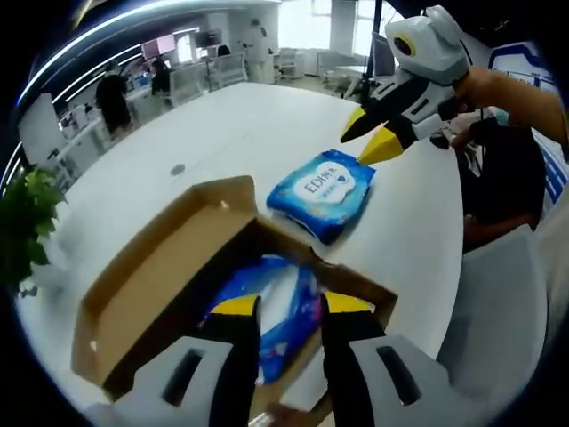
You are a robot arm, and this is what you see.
Depth of the spot at pixel (249, 172) from the viewer? (in centimetres) Tell me briefly. The camera is 36 centimetres from the spot at pixel (249, 172).
Depth of the spot at pixel (312, 77) from the viewer? (in centimetres) Tell me briefly. The camera is 397 centimetres from the spot at pixel (312, 77).
Depth of the spot at pixel (140, 274) from the viewer? (in centimetres) Tell me briefly. The camera is 19 centimetres from the spot at pixel (140, 274).
Depth of the spot at pixel (403, 182) from the viewer? (in centimetres) Tell me briefly. The camera is 35 centimetres from the spot at pixel (403, 182).
Depth of the spot at pixel (286, 187) from the viewer? (in centimetres) Tell me briefly. The camera is 28 centimetres from the spot at pixel (286, 187).
Depth of the spot at pixel (271, 52) from the viewer? (in centimetres) Tell me briefly. The camera is 304 centimetres from the spot at pixel (271, 52).
